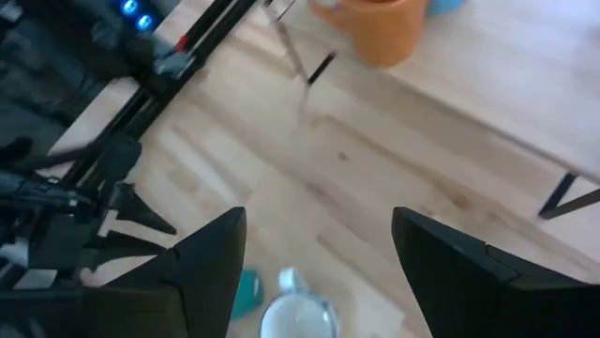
Between the surface at column 200, row 87 and the surface at column 57, row 202, the more distant from the lens is the surface at column 200, row 87.
Between the surface at column 552, row 18 and the surface at column 534, row 228, the more distant from the lens is the surface at column 534, row 228.
Between the surface at column 22, row 196 and the surface at column 358, row 305, the more distant from the lens is the surface at column 358, row 305.
In this image, the depth of the surface at column 451, row 190 is roughly 16.6 inches.
The Euclidean distance from the surface at column 451, row 190 to the surface at column 200, row 87 measures 19.4 inches.
